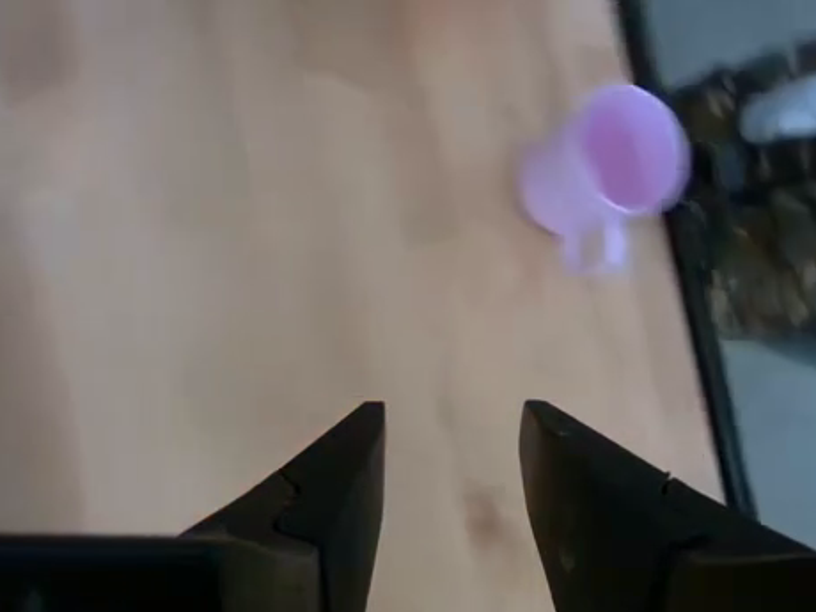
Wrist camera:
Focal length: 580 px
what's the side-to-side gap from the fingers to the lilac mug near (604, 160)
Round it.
From here, 15 cm right.

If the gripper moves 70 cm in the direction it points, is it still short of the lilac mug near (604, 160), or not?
Nope

